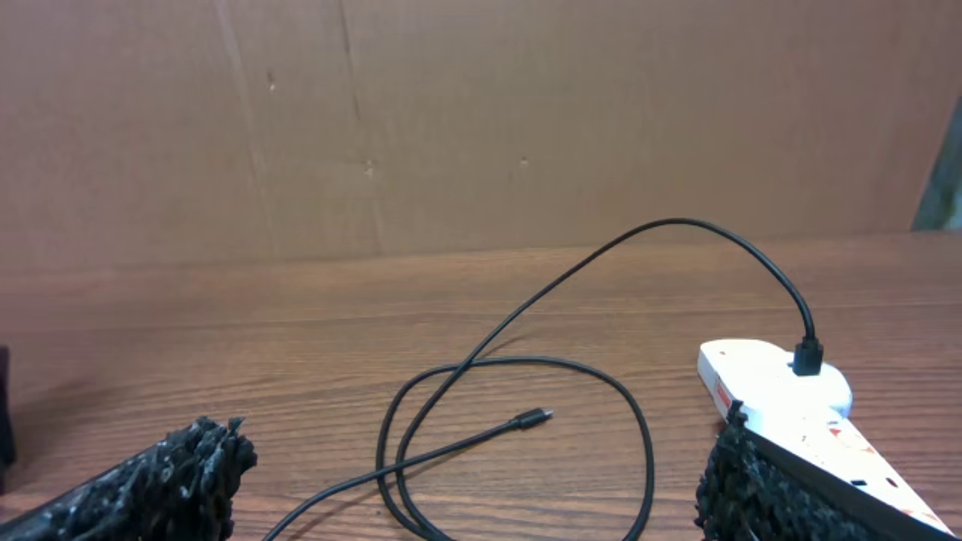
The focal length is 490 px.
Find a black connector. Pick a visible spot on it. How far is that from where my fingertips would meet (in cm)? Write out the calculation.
Where the fingertips would meet: pixel (475, 447), depth ≈ 9.5 cm
Black connector: pixel (806, 365), depth ≈ 28.4 cm
Forward = object depth - fingertip depth = 28.4 - 9.5 = 18.9 cm
Right of the fingertips ≈ 19.4 cm
Down from the fingertips ≈ 2.3 cm
Total distance = sqrt(forward^2 + right^2 + down^2) = sqrt(18.9^2 + 19.4^2 + 2.3^2) = 27.2 cm
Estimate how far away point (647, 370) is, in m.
0.396
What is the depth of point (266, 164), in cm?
61.5
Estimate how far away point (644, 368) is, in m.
0.399
